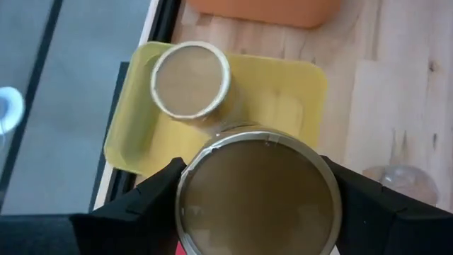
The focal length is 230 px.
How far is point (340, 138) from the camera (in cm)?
24.1
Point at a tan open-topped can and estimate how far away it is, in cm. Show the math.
Pixel: (258, 200)
Opposite edges: (178, 190), (338, 190)
Apparent span = 338 − 178 = 160 px
Actual span ≈ 5.6 cm
Distance from the camera = focal length × actual span ÷ apparent span = 230 × 5.6 ÷ 160 = 8.1 cm
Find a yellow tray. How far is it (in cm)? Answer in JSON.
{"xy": [284, 85], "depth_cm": 25.1}
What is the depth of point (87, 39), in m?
1.40
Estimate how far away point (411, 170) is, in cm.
22.4
